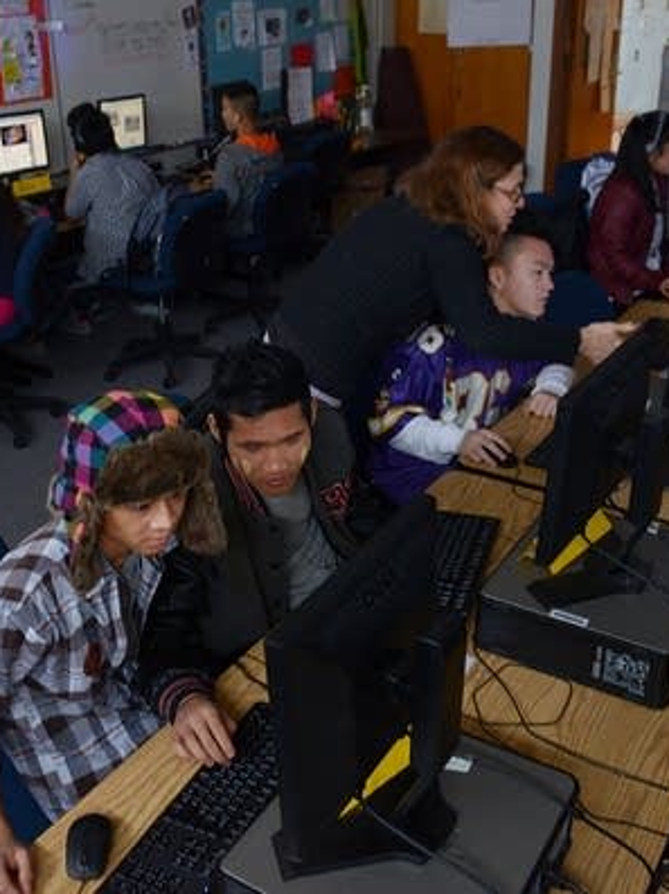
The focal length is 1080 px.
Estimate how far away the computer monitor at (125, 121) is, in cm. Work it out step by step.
Edges: (122, 95), (122, 149)
Physical size ≈ 27.0 cm
Size in the image = 149 − 95 = 54 px
Depth = focal length × physical size / size in the image = 1080 × 27.0 / 54 = 540.0 cm
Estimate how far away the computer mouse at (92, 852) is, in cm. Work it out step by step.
Edges: (94, 812), (81, 883)
Physical size ≈ 8.8 cm
Size in the image = √((94 − 81)² + (883 − 812)²) = 72 px
Depth = focal length × physical size / size in the image = 1080 × 8.8 / 72 = 132.0 cm
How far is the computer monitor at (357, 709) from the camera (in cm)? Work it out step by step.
Edges: (395, 511), (414, 851)
Physical size ≈ 35.2 cm
Size in the image = √((414 − 395)² + (851 − 511)²) = 341 px
Depth = focal length × physical size / size in the image = 1080 × 35.2 / 341 = 111.5 cm
